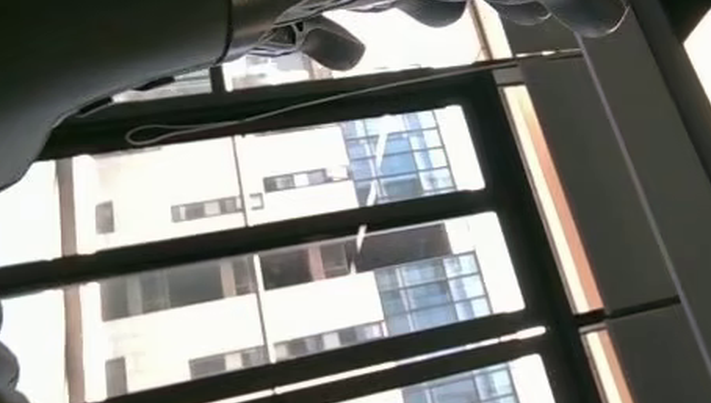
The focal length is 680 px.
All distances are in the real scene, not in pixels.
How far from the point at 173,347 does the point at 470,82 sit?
5.234 feet

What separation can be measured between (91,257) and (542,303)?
1739 millimetres

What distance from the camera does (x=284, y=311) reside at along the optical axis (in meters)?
2.604

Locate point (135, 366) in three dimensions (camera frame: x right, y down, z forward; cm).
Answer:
(-79.0, 60.0, 256.0)

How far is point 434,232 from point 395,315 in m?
0.375

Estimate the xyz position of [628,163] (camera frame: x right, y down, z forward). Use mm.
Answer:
(1096, -150, 2586)

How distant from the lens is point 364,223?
2718mm

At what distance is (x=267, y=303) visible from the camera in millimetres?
2620

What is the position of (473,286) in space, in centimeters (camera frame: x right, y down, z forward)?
(46.9, 33.1, 260.4)

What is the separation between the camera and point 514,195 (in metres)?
2.714

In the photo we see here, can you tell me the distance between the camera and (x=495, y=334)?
2505 mm

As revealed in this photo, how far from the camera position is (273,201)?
2772mm

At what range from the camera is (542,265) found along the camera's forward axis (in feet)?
8.505

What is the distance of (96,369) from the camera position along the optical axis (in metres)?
2.568

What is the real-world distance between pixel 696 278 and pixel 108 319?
220.9 cm

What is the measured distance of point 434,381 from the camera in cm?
246.8

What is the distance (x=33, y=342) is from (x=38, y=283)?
219 mm

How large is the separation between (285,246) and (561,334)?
1118 mm
